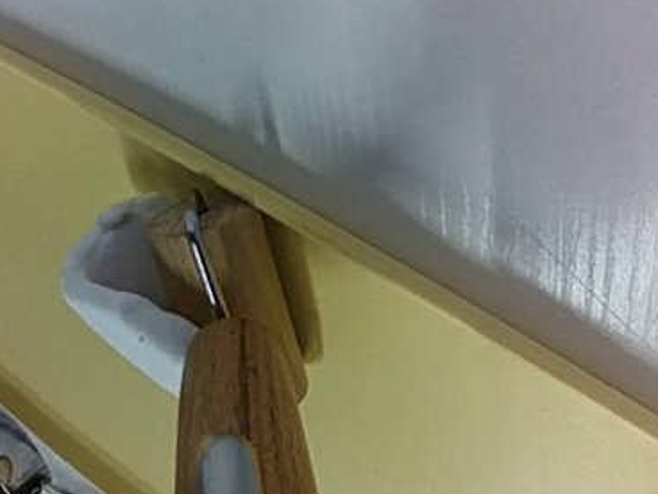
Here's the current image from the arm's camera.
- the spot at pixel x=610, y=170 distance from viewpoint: 0.118 m
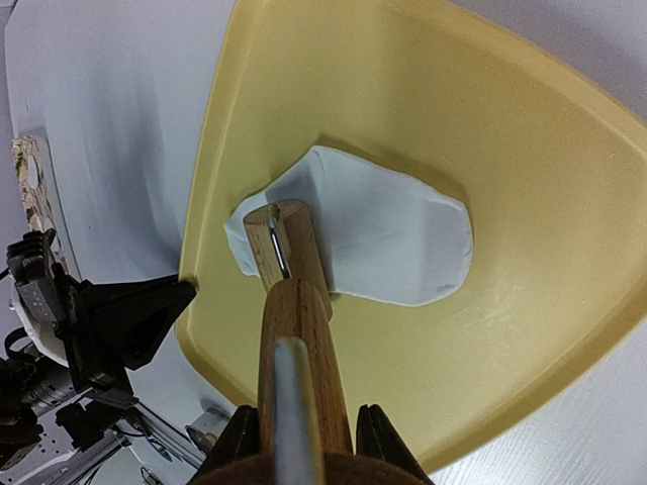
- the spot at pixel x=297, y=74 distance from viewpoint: 0.143 m
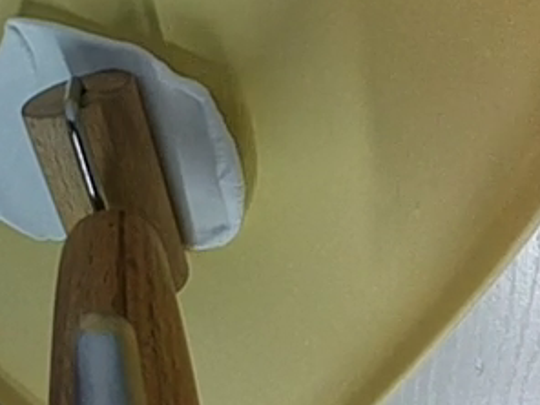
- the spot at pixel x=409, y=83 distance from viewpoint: 0.126 m
